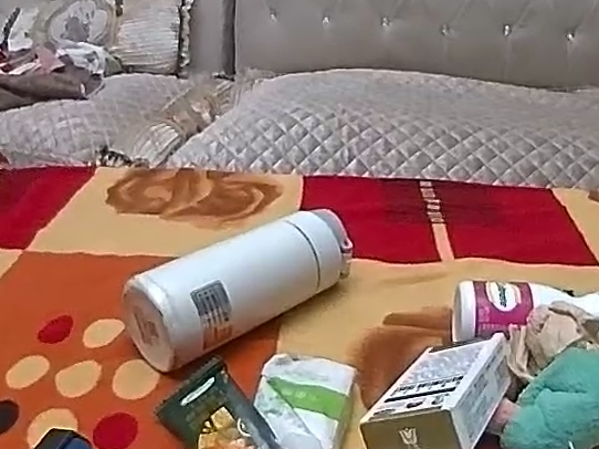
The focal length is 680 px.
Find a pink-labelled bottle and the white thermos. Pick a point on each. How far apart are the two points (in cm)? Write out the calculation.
Pink-labelled bottle: at (531, 296), depth ~ 42.5 cm
White thermos: at (234, 291), depth ~ 42.4 cm
Offset in the image plane ~ 18.7 cm
Depth offset = 42.5 - 42.4 = 0.1 cm
Distance = sqrt(offset in the image plane**2 + depth offset**2) = sqrt(18.7**2 + 0.1**2) = 18.7 cm
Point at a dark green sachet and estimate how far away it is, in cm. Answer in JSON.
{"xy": [218, 440], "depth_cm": 33.1}
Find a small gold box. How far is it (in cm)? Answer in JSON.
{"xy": [439, 401], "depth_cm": 31.6}
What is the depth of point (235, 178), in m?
0.724
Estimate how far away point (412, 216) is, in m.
0.644
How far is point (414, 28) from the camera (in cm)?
165.2
